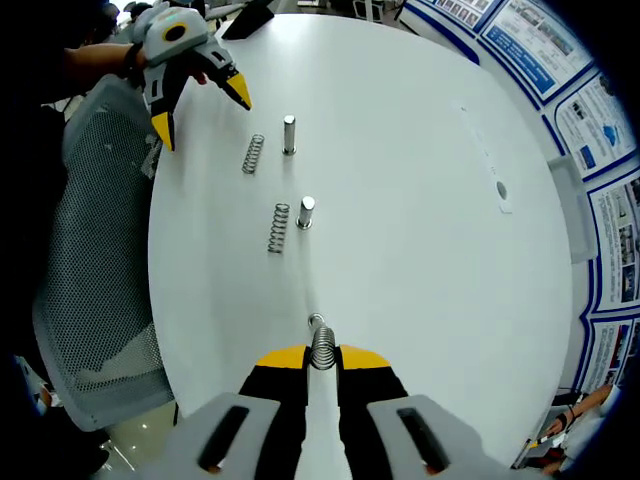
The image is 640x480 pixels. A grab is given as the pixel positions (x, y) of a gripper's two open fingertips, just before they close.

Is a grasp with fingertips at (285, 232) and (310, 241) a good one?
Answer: No

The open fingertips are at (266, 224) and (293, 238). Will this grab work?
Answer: No

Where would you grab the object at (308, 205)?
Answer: [[297, 229], [315, 202]]

